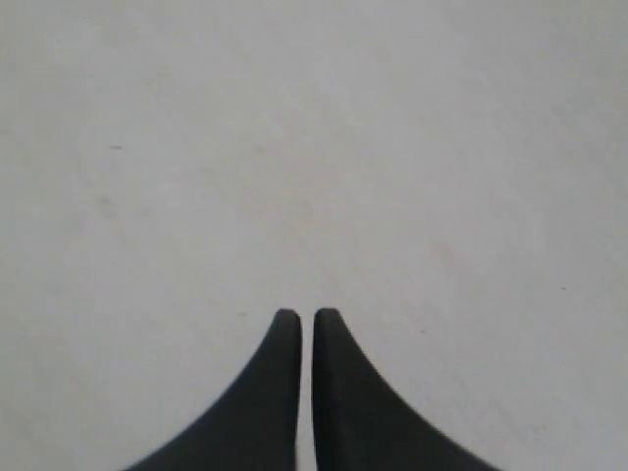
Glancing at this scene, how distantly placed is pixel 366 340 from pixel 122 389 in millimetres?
98

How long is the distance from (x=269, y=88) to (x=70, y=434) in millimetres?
158

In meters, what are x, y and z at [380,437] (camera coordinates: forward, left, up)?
(0.066, -0.009, -0.030)

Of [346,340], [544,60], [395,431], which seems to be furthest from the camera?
[544,60]

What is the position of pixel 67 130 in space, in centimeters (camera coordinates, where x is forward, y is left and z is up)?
(18.8, 9.4, 3.2)

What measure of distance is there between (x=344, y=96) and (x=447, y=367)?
0.367 ft

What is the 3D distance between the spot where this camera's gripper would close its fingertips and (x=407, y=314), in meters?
0.078

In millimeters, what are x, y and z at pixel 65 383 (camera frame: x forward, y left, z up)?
(193, 98, -67)

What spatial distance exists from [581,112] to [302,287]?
125mm

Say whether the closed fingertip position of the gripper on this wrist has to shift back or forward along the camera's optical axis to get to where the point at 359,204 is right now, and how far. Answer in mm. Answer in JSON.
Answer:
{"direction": "forward", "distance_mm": 67}

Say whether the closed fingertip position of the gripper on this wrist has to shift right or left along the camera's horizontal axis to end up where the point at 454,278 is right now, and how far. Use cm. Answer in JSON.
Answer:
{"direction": "right", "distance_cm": 5.6}

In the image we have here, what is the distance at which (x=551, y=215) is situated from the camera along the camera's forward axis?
186 mm

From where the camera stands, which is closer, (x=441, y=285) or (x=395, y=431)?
(x=395, y=431)

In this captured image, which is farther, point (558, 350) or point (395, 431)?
point (558, 350)

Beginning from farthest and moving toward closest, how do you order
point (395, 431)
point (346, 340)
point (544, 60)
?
1. point (544, 60)
2. point (346, 340)
3. point (395, 431)

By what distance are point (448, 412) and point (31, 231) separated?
177mm

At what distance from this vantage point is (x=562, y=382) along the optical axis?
18.7cm

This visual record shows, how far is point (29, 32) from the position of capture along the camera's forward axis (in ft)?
0.609

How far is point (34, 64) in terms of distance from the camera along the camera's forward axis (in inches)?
7.34

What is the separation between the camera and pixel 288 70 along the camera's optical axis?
18.5 centimetres

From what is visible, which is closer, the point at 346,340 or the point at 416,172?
the point at 346,340

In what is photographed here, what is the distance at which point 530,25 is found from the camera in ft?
0.602

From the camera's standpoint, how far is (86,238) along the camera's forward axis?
19.0cm

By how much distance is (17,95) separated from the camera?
0.187 m

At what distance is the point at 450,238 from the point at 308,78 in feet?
0.270

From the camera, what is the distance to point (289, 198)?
0.187 metres

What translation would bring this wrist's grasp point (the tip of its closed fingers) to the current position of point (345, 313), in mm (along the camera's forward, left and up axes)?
(68, -14, -7)
